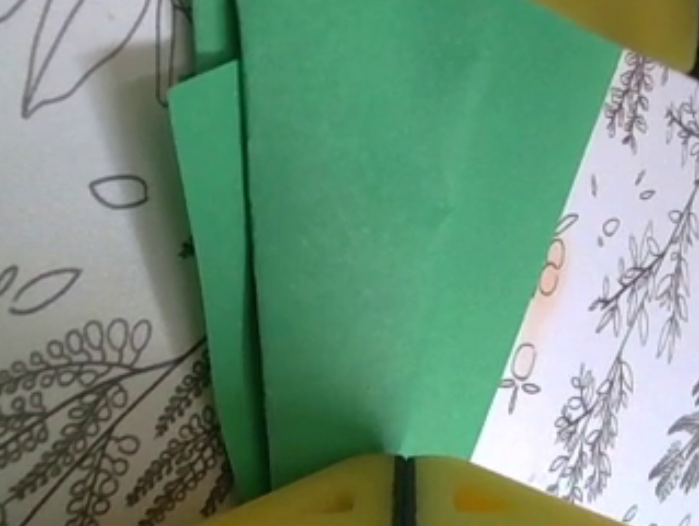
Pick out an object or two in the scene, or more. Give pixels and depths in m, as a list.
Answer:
- paper (358, 180): 0.086 m

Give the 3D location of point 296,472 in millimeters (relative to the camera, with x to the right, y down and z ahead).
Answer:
(-5, 21, 91)

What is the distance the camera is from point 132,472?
0.262 feet

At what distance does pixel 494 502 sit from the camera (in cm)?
7.9

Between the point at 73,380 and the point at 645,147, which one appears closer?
the point at 73,380

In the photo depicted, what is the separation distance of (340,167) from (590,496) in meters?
0.089

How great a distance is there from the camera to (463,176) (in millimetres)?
100

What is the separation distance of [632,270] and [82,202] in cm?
10.5

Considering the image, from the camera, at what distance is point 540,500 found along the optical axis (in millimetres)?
79

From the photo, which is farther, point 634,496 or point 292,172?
point 634,496

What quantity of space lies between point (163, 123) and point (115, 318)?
0.058 feet

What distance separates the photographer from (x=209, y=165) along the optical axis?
0.078 m

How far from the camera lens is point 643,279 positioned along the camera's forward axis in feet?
0.498

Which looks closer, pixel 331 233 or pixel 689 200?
pixel 331 233

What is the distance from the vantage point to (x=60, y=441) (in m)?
0.074

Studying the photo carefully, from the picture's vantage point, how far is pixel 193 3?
0.075 metres

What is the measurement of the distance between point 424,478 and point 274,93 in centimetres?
4.0

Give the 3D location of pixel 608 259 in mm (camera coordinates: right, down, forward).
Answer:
(43, -1, 141)
